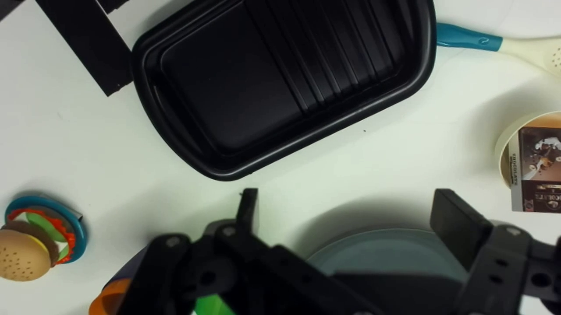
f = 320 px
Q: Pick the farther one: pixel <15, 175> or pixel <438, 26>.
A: pixel <15, 175>
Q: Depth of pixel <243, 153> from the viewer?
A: 333 millimeters
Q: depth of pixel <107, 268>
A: 427 millimeters
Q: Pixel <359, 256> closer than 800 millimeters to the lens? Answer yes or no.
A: yes
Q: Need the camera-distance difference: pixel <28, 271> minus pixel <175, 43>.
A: 51 millimeters
